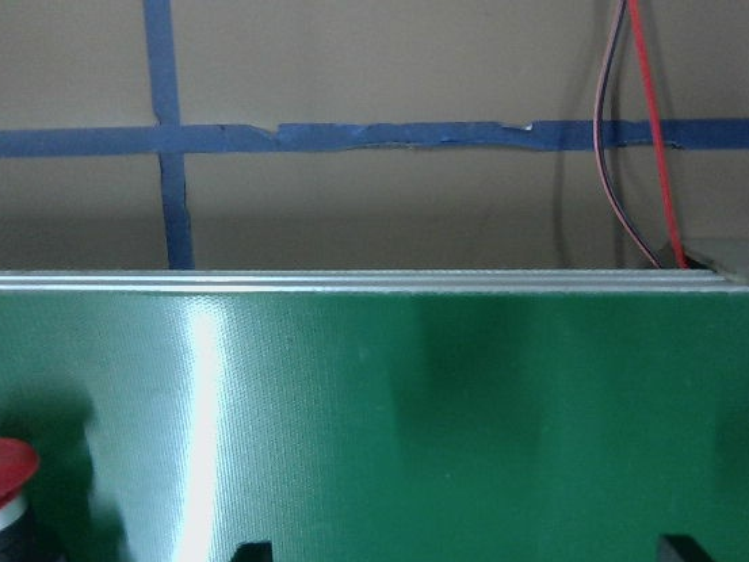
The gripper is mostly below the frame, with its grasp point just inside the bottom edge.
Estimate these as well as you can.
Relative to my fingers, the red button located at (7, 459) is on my left.
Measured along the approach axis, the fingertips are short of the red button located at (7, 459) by 20 mm.
